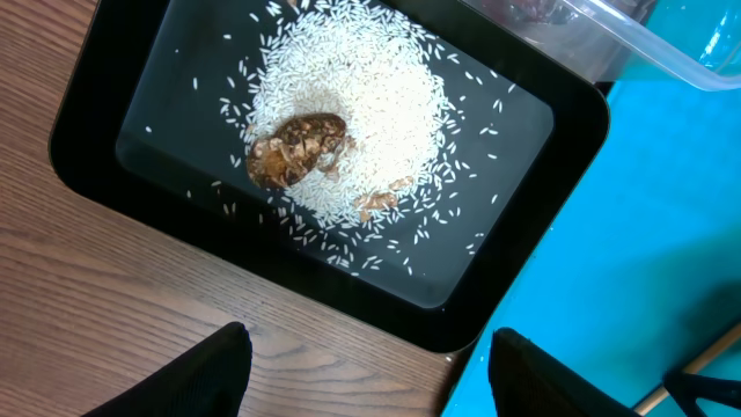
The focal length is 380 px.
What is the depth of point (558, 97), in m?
0.234
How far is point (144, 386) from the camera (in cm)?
6.2
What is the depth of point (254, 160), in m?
0.228
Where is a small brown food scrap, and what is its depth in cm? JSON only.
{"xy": [284, 155], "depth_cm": 22.1}
